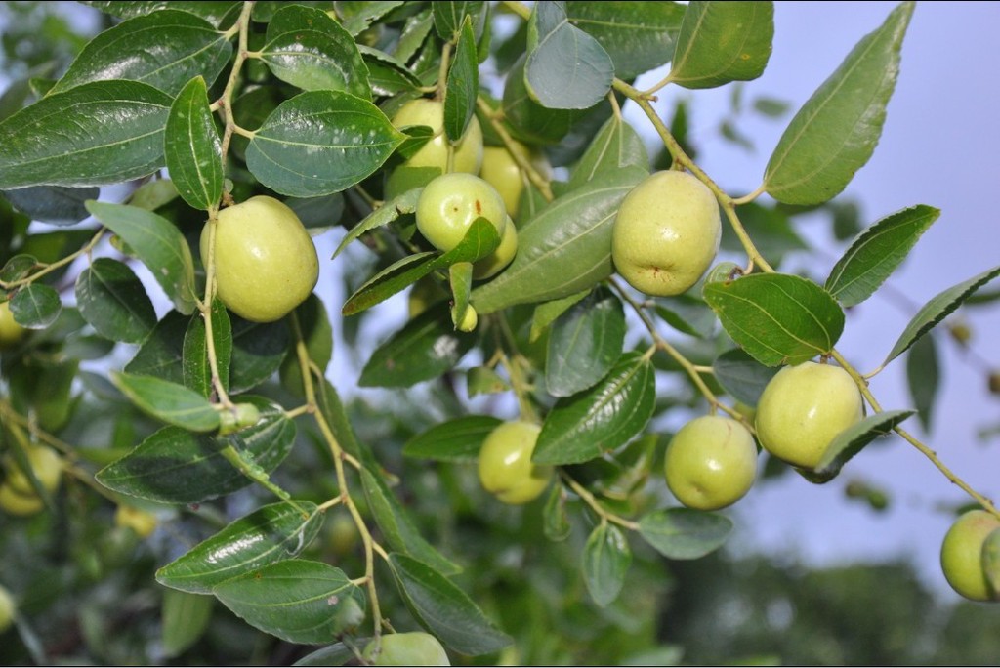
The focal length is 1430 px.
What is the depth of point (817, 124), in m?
0.337
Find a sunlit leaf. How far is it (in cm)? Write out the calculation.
Pixel: (244, 547)
Endpoints: (160, 583), (322, 513)
Size in the image = sqrt((322 - 160)^2 + (583 - 513)^2) = 176 px
True size ≈ 4.3 cm
Distance = focal length * true size / size in the image = 1430 * 4.3 / 176 = 34.9 cm
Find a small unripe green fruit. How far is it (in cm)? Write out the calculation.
Pixel: (262, 259)
Endpoints: (245, 201), (279, 318)
Size in the image = sqrt((279 - 245)^2 + (318 - 201)^2) = 122 px
True size ≈ 2.8 cm
Distance = focal length * true size / size in the image = 1430 * 2.8 / 122 = 32.8 cm
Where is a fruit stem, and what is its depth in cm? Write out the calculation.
Pixel: (339, 473)
Endpoints: (291, 314), (381, 632)
Size in the image = sqrt((381 - 291)^2 + (632 - 314)^2) = 330 px
True size ≈ 8.9 cm
Distance = focal length * true size / size in the image = 1430 * 8.9 / 330 = 38.6 cm
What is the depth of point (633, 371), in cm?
40.8
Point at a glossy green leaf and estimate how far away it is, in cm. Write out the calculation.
Pixel: (199, 460)
Endpoints: (105, 486), (293, 432)
Size in the image = sqrt((293 - 105)^2 + (486 - 432)^2) = 196 px
True size ≈ 5.0 cm
Distance = focal length * true size / size in the image = 1430 * 5.0 / 196 = 36.5 cm
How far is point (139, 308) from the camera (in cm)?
38.5
